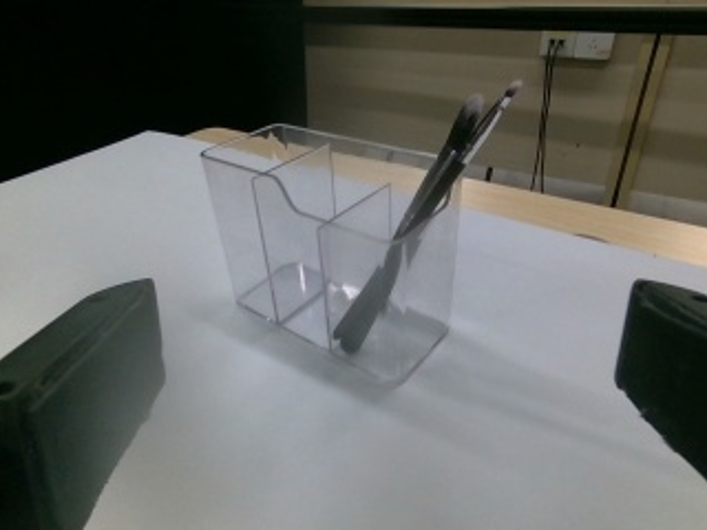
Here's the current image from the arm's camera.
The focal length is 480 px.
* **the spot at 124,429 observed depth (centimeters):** 7.4
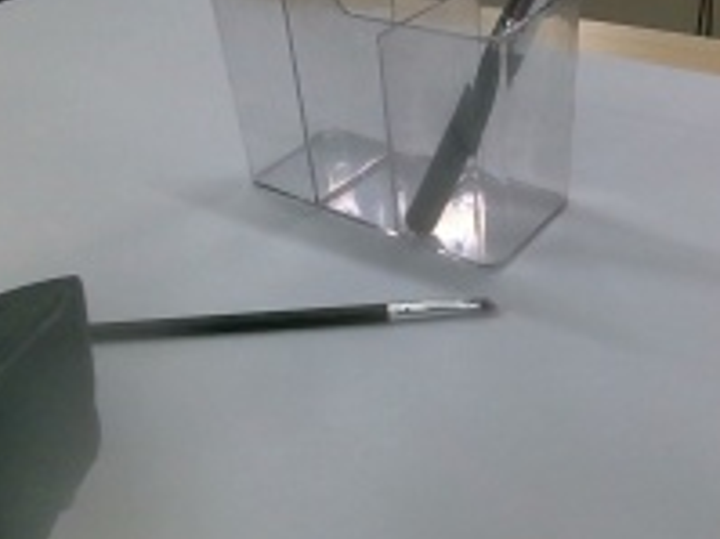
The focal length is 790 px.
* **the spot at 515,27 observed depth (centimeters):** 23.0
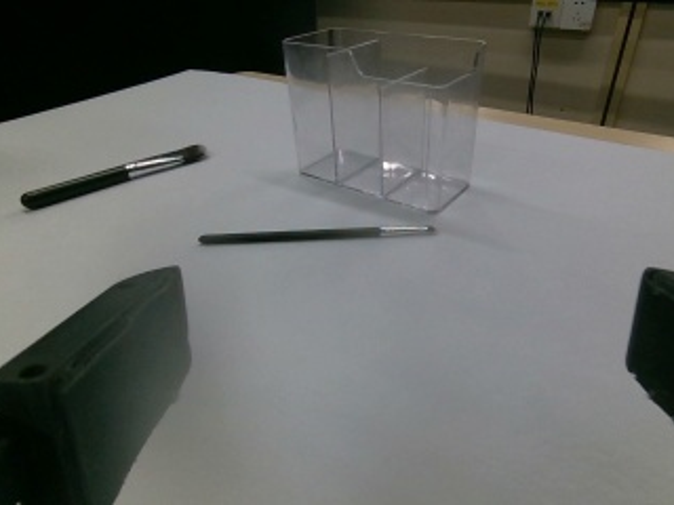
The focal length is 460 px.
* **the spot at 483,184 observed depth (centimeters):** 33.5
